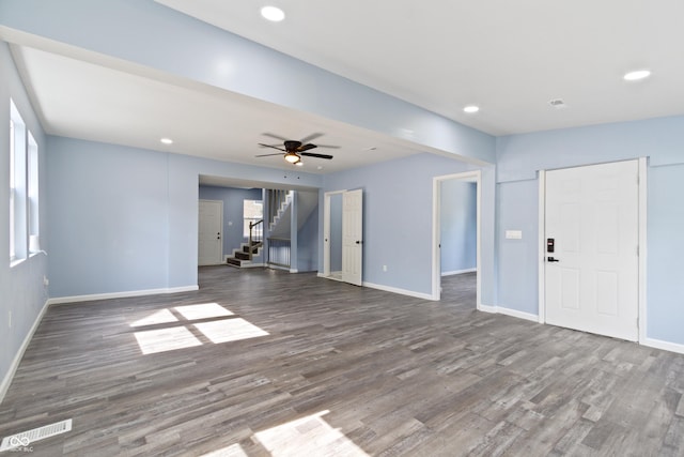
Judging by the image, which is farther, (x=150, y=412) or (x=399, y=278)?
(x=399, y=278)

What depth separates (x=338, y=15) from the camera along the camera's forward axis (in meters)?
2.24

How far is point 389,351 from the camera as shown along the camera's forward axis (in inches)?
138

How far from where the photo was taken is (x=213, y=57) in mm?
2389

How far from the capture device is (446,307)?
547 cm

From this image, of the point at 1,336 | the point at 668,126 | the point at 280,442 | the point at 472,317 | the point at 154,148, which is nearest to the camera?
the point at 280,442

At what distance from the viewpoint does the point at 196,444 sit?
1.97 meters

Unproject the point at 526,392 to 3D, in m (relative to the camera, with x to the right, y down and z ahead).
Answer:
(1.47, 1.31, 2.67)

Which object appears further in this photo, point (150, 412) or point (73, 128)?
point (73, 128)

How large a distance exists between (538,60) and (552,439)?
2808 millimetres

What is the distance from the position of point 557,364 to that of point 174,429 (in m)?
3.36

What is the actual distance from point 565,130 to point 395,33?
333cm

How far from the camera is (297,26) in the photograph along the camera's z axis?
7.76 ft

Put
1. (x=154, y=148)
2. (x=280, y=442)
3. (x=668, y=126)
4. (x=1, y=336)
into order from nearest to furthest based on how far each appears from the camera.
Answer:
(x=280, y=442) < (x=1, y=336) < (x=668, y=126) < (x=154, y=148)

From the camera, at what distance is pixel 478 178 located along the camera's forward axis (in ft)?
17.6

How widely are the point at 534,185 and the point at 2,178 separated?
5769 mm

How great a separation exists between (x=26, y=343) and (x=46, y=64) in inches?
108

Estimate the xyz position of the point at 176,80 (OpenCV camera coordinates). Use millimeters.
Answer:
(-1149, -1026, 2326)

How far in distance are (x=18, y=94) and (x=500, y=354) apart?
211 inches

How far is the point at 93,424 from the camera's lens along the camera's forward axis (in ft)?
7.11

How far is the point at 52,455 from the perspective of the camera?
6.15ft

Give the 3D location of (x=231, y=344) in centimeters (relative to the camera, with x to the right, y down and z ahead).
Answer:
(-121, 127, 366)

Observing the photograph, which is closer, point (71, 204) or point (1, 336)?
point (1, 336)
